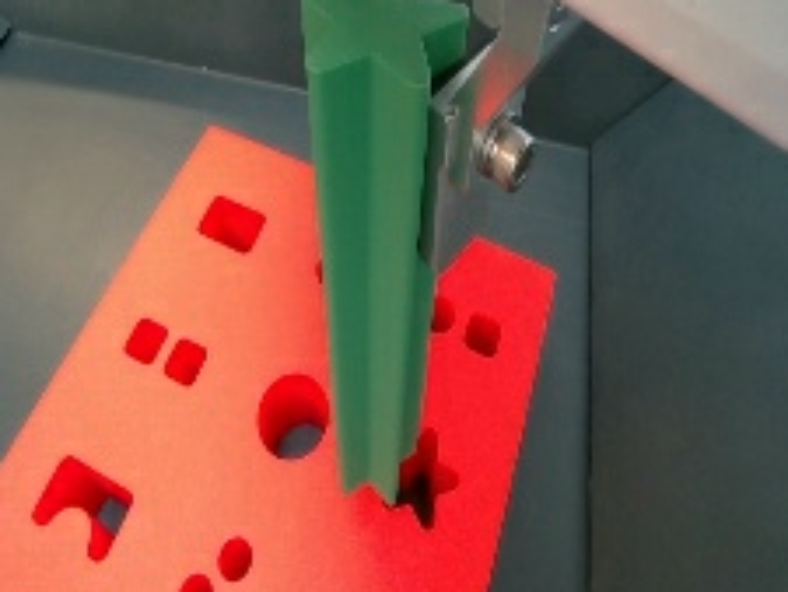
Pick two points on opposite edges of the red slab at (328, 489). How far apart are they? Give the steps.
True size ≈ 22.8 cm
Endpoints: (57, 373), (491, 560)
Apparent size = √((491 - 57)² + (560 - 373)²) = 473 px
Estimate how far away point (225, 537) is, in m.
0.25
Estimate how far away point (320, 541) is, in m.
0.25
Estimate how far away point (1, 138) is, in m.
0.41
